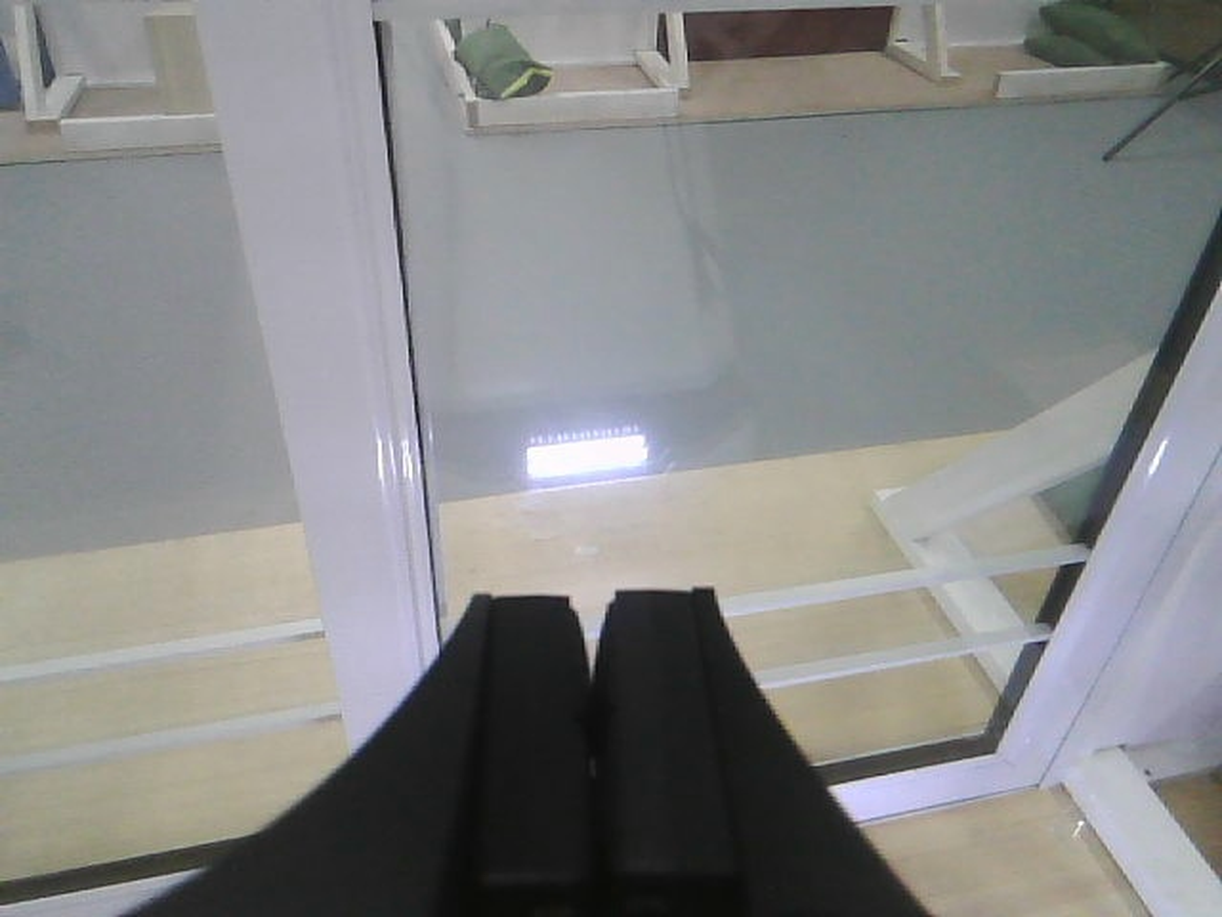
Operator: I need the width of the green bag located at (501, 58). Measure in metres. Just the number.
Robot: 0.044
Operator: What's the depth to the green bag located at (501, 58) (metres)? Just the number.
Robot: 0.486
